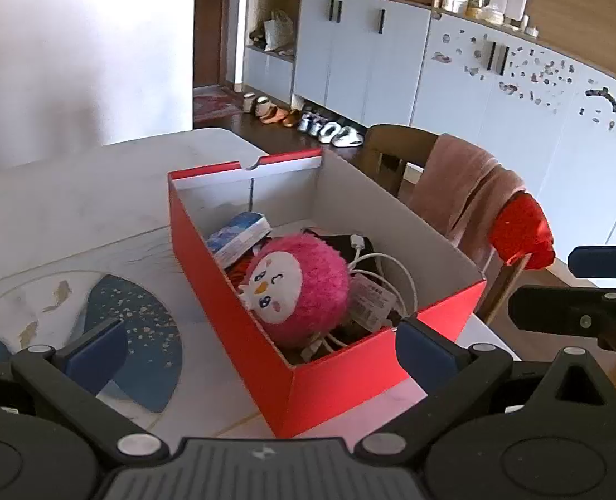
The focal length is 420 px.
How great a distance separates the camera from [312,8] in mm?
2317

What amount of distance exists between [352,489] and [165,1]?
149.7cm

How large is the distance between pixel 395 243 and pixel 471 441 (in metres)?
0.402

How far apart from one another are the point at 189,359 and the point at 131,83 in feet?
4.038

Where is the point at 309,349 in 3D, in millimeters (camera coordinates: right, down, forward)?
(2, 87, 359)

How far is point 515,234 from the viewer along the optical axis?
0.675m

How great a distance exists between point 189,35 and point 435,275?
4.320ft

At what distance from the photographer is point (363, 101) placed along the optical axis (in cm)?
235.5

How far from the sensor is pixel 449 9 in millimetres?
1759

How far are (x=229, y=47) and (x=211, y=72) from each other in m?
0.263

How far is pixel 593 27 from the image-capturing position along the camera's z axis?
1.424 m

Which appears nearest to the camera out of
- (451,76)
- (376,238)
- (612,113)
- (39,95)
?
(376,238)

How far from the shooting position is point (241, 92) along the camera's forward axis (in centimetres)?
312.6

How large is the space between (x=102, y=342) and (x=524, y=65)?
1976mm

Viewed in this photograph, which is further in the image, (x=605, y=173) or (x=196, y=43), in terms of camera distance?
(x=196, y=43)

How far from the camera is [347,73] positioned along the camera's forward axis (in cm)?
235.2

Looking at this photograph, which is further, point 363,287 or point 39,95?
point 39,95

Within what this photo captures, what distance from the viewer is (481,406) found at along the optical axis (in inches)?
3.10

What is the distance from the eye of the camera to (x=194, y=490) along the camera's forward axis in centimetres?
5.0

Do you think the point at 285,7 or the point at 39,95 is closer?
the point at 39,95

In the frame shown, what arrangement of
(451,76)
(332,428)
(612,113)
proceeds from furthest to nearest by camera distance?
(451,76), (612,113), (332,428)

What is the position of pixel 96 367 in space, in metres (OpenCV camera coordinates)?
(-0.060, 0.035, 0.106)

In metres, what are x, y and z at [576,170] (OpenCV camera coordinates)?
(1.217, -0.329, 1.566)
